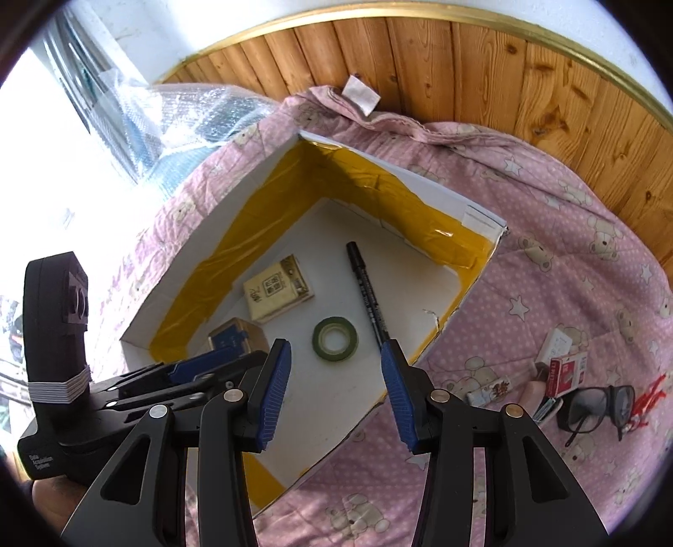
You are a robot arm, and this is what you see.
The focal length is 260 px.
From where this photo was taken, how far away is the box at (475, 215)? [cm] 16.7cm.
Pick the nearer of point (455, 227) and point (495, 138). Point (455, 227).
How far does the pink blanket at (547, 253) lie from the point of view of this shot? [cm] 22.7cm.
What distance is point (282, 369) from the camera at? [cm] 10.4cm.
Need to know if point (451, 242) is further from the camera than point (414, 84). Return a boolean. False
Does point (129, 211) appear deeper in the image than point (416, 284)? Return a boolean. True
